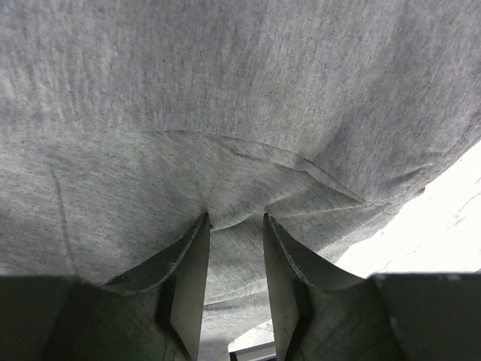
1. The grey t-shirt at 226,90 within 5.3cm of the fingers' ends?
No.
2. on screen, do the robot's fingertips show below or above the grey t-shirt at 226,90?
Below.
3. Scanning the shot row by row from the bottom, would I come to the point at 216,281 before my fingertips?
Yes.
